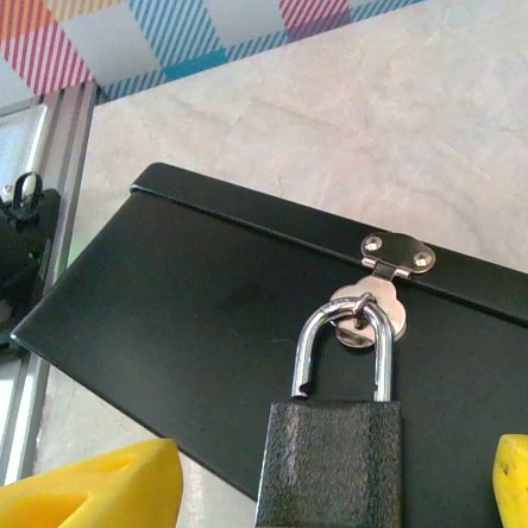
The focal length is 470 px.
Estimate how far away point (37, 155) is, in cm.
54.5
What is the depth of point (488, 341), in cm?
11.8
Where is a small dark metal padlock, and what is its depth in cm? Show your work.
Location: (332, 460)
Edges: (271, 408), (399, 418)
Size in pixels = sqrt((399 - 271)^2 + (418 - 408)^2) = 128 px
True size: about 3.0 cm
Depth = focal length * true size / size in pixels = 470 * 3.0 / 128 = 11.0 cm
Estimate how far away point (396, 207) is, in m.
0.39
